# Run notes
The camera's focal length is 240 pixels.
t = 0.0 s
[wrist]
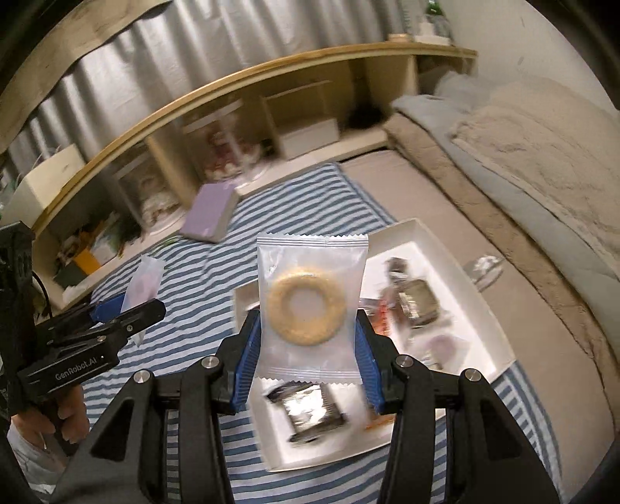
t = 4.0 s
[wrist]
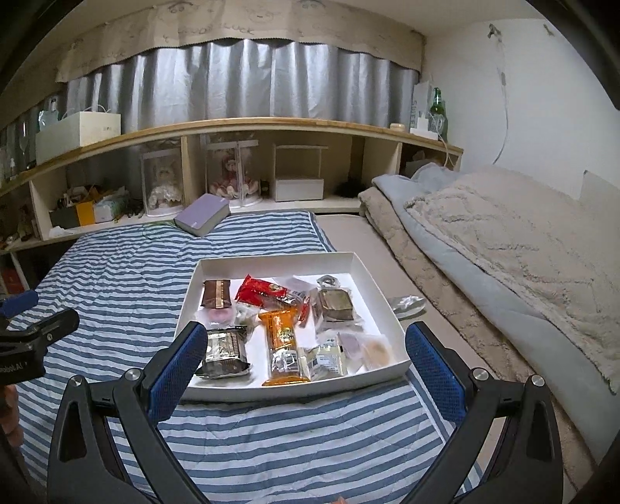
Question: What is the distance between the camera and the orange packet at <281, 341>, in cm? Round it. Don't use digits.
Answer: Thirty-one centimetres

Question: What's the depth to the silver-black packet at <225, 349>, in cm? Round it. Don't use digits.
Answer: Twenty-eight centimetres

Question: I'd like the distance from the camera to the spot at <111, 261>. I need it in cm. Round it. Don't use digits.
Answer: Forty-four centimetres

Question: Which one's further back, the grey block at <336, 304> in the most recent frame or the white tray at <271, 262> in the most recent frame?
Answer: The white tray

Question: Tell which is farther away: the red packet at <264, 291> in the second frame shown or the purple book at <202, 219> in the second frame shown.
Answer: The purple book

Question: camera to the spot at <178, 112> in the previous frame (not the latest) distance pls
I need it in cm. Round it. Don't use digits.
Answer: Thirty-nine centimetres

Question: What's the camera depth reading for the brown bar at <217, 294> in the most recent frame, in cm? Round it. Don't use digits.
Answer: Forty-one centimetres

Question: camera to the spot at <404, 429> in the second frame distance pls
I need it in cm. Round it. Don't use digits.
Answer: Twenty-one centimetres

